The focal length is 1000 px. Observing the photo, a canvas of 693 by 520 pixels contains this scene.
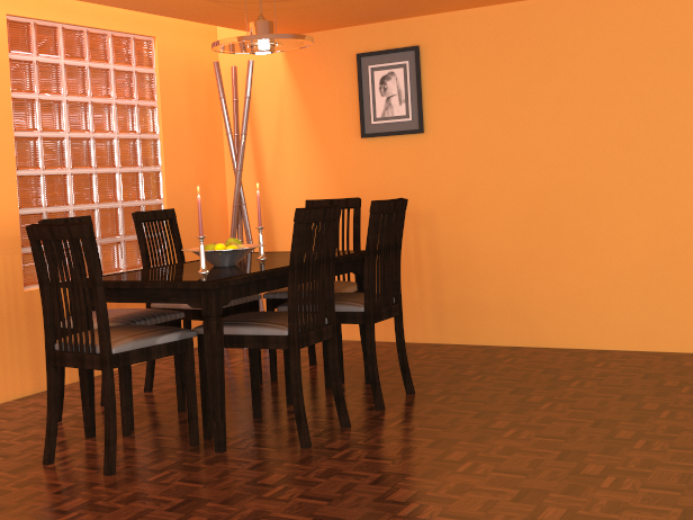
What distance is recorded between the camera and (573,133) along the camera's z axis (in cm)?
490

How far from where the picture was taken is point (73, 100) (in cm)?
470

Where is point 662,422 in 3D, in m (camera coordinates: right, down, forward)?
(1.07, 0.55, 3.52)

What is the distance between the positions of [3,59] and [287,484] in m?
2.44

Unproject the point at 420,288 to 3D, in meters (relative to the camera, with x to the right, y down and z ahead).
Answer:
(0.39, 0.15, 5.34)

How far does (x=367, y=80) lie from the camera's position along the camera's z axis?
5.35 metres

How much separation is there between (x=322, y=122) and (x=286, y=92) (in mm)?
287

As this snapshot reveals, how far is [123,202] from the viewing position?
5.03 m

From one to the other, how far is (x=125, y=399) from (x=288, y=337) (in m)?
0.70

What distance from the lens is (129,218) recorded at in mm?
5081

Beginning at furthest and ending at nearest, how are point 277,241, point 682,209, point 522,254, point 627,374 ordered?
1. point 277,241
2. point 522,254
3. point 682,209
4. point 627,374

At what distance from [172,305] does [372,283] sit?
3.10 feet

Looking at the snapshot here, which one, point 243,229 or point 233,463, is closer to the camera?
point 233,463

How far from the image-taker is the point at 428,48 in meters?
5.19

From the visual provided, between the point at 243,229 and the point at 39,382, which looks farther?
the point at 243,229

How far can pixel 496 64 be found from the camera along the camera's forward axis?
5.04 metres

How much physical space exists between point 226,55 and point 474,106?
1.55 m

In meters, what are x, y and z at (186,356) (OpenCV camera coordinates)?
(-0.55, 0.33, 3.42)

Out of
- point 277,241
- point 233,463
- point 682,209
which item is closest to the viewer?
point 233,463

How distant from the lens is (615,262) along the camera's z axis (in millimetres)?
4871

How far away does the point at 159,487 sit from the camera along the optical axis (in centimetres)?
298

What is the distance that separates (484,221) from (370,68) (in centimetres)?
102
